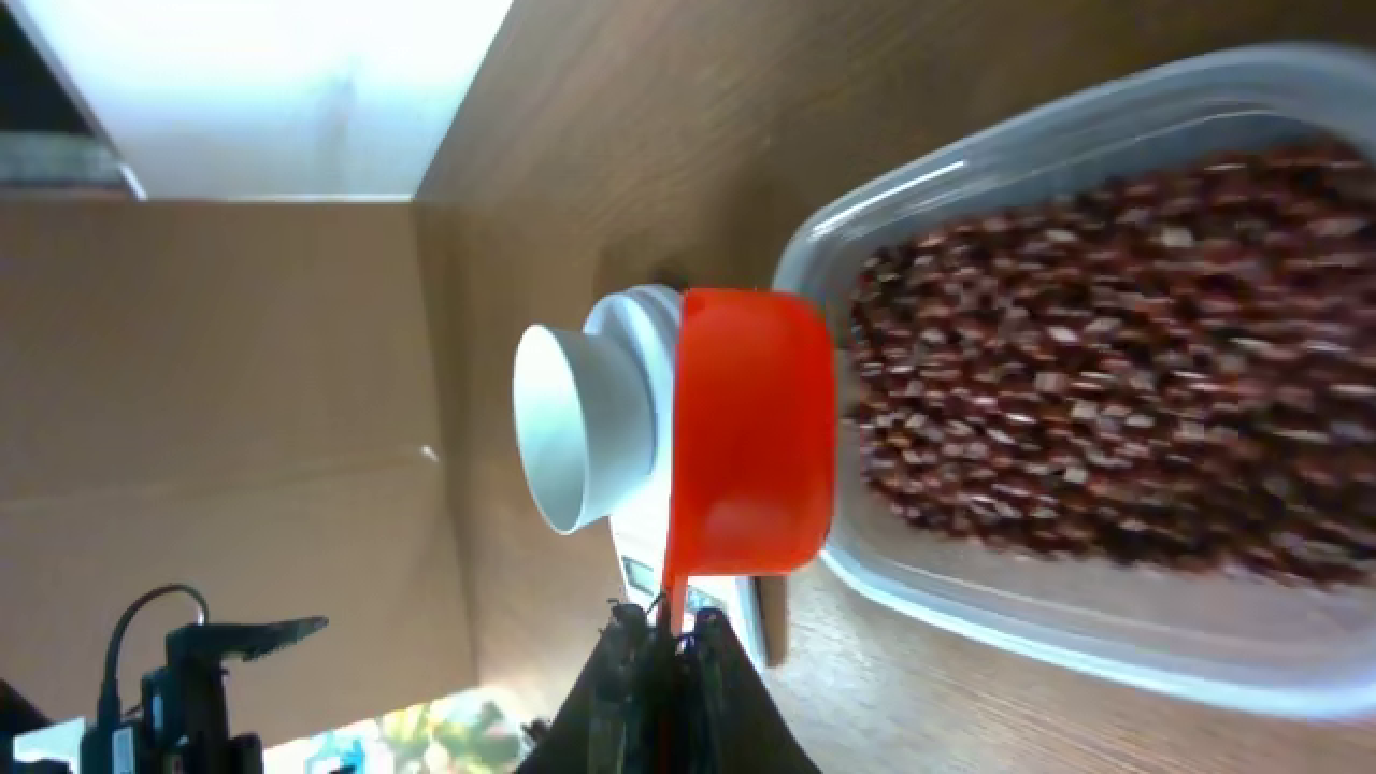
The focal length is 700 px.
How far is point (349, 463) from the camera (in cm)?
109.9
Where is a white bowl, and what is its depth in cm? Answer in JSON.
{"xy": [581, 394], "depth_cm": 35.2}
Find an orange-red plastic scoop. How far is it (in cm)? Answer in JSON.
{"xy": [753, 497], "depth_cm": 10.3}
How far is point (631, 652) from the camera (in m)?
0.077
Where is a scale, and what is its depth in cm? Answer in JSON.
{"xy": [637, 314], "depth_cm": 38.8}
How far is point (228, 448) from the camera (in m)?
1.022
